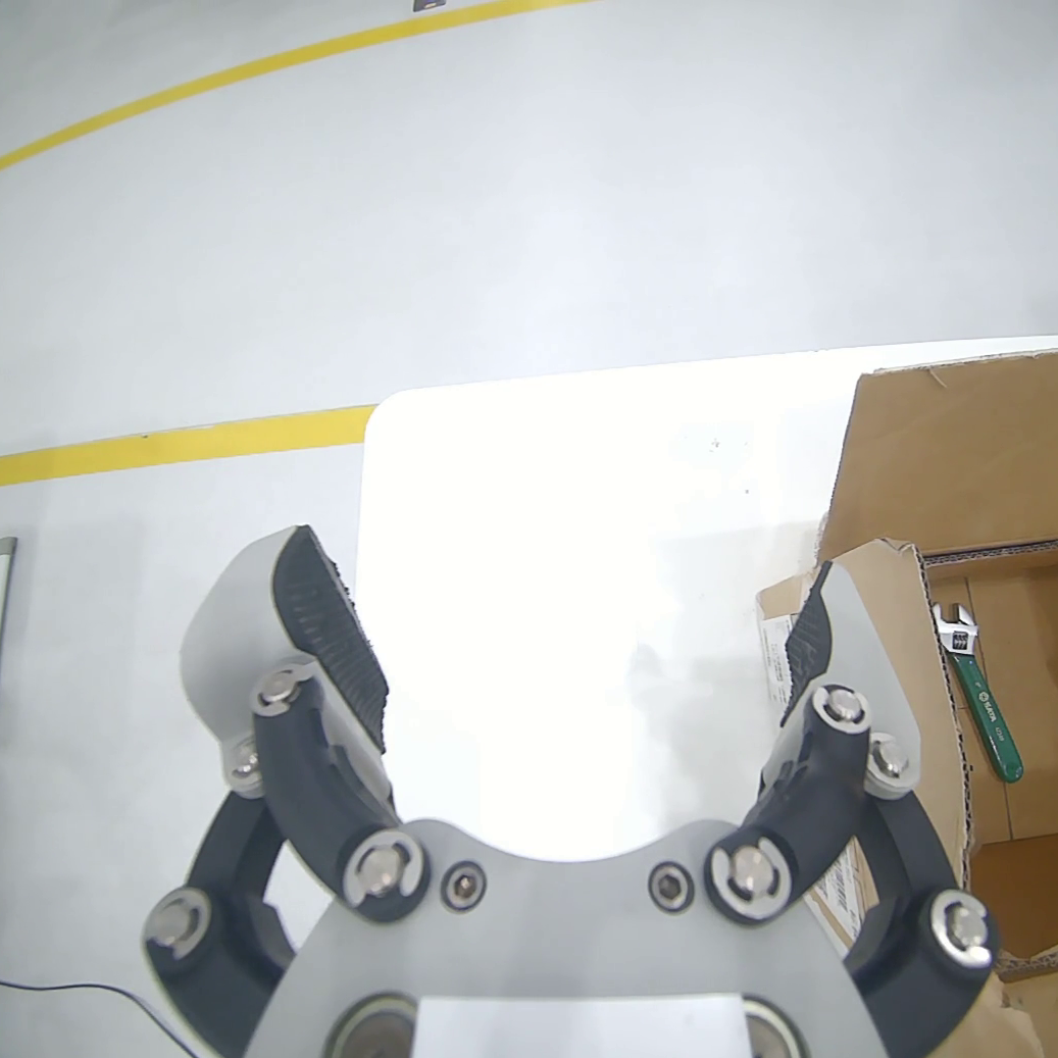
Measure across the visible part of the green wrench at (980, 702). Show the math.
True size: about 14.8 cm
Edge pixels: (949, 608), (1007, 782)
Size in pixels = sqrt((1007 - 949)^2 + (782 - 608)^2) = 183 px
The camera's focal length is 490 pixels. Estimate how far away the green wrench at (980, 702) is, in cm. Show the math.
Distance = focal length * true size / size in pixels = 490 * 14.8 / 183 = 39.6 cm
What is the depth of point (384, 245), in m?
1.346
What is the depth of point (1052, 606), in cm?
40.1
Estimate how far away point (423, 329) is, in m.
1.281
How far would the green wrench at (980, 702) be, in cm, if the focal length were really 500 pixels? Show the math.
Distance = focal length * true size / size in pixels = 500 * 14.8 / 183 = 40.4 cm
